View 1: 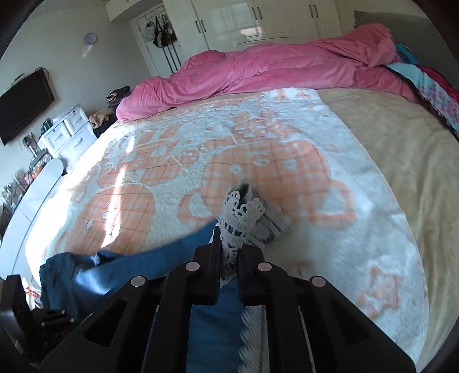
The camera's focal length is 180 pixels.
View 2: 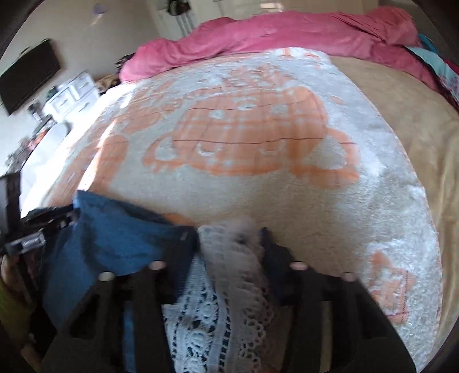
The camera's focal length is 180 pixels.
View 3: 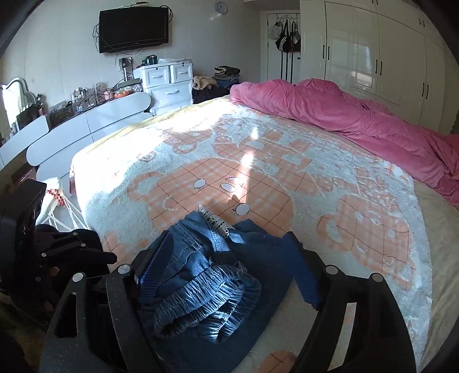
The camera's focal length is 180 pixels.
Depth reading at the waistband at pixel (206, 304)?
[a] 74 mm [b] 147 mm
[b] 147 mm
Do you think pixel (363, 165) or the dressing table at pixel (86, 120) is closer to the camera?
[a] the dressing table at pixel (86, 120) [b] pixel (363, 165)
[b] pixel (363, 165)
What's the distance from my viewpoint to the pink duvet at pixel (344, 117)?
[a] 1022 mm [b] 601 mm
[b] 601 mm
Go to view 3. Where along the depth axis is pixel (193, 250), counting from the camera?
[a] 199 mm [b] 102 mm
[a] 199 mm
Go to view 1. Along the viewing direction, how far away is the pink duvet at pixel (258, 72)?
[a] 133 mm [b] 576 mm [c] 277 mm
[b] 576 mm
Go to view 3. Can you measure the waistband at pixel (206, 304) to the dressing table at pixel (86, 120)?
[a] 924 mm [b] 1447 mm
[b] 1447 mm
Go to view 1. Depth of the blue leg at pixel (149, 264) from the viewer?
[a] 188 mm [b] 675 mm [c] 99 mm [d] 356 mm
[a] 188 mm
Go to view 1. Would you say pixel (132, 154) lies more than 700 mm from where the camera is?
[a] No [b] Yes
[a] No
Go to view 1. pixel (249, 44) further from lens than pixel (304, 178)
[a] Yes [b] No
[a] Yes
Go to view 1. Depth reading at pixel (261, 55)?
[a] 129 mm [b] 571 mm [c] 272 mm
[b] 571 mm
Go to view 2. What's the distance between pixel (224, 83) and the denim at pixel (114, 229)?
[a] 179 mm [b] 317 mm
[b] 317 mm
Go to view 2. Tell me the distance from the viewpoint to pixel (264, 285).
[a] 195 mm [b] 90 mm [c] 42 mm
[b] 90 mm
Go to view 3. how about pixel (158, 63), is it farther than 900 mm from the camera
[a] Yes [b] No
[a] Yes
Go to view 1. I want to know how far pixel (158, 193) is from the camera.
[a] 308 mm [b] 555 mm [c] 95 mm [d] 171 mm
[a] 308 mm
